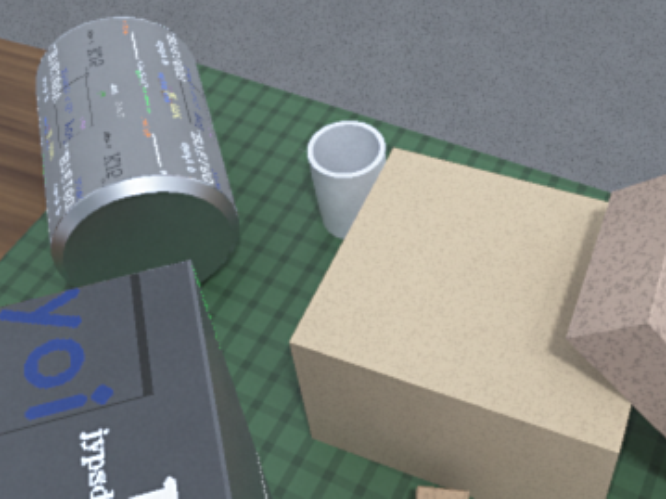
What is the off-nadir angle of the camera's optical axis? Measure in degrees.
38
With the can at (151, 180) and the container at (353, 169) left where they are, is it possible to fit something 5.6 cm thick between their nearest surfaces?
No
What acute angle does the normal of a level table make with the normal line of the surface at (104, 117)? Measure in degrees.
5
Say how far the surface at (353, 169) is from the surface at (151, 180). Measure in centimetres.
10.4
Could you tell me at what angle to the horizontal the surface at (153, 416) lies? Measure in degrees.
0
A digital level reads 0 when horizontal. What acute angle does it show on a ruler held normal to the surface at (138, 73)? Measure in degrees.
70
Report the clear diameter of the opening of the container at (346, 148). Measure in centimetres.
2.9
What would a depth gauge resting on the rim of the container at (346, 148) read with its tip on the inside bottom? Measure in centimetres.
4.1
